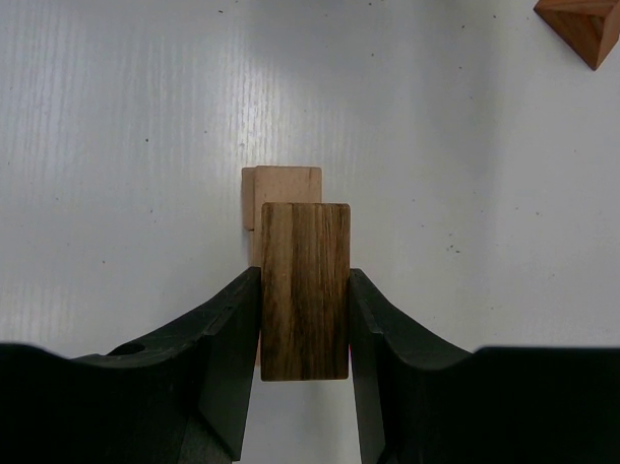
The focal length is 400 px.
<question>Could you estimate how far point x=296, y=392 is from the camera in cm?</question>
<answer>The distance between the lens and point x=296, y=392 is 22.4 cm.</answer>
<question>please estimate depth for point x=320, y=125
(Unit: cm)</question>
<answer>The z-distance from the camera to point x=320, y=125 is 22.4 cm.</answer>
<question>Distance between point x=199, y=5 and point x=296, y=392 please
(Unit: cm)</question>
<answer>The actual distance between point x=199, y=5 and point x=296, y=392 is close to 21.9 cm.</answer>
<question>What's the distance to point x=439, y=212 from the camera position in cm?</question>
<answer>Judging by eye, point x=439, y=212 is 23.6 cm from the camera.</answer>
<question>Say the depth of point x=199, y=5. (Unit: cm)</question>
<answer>The distance from the camera to point x=199, y=5 is 21.3 cm.</answer>
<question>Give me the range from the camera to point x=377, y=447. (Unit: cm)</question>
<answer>The distance from the camera to point x=377, y=447 is 7.2 cm.</answer>
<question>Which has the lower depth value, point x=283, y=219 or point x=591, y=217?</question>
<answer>The nearer to the camera, of point x=283, y=219 and point x=591, y=217, is point x=283, y=219.</answer>
